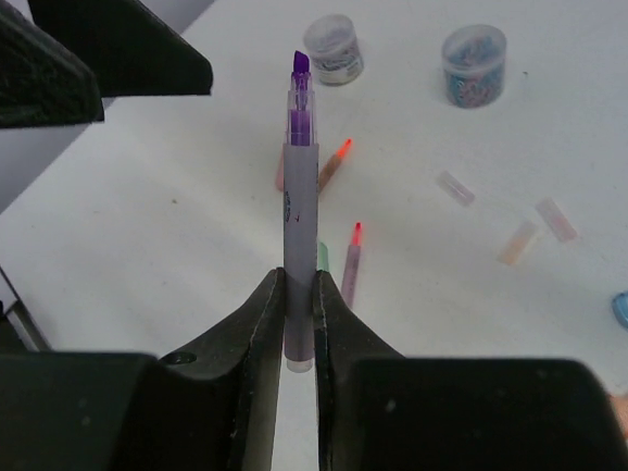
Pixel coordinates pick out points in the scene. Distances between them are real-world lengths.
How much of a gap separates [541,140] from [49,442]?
0.437m

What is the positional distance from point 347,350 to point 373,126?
407 millimetres

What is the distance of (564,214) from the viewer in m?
0.350

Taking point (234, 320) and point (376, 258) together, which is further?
point (376, 258)

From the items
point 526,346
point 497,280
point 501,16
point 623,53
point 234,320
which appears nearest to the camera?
point 234,320

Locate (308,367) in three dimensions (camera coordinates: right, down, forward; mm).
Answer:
(-2, 48, 156)

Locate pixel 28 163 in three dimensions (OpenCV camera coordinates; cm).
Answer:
(-43.2, -10.9, 64.2)

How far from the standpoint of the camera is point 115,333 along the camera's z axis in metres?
0.447

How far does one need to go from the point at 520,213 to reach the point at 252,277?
25.4 cm

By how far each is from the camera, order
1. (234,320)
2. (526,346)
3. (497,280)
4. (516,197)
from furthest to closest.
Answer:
(516,197) > (497,280) > (526,346) > (234,320)

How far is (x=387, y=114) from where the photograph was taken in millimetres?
461

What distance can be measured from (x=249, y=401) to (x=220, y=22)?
0.694 metres

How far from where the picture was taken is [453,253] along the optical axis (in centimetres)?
36.7

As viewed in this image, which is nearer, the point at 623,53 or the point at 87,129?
the point at 623,53

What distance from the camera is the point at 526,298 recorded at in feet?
1.085

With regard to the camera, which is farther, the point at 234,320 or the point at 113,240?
the point at 113,240

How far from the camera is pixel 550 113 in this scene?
0.398 meters

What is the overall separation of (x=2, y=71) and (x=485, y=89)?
0.403 metres

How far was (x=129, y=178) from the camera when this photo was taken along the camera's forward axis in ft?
1.812

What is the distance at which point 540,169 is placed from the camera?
0.376m

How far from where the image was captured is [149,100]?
61.8 centimetres

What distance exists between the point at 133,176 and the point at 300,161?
0.488 meters

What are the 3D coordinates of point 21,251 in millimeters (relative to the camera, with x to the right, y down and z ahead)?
(-385, 21, 558)
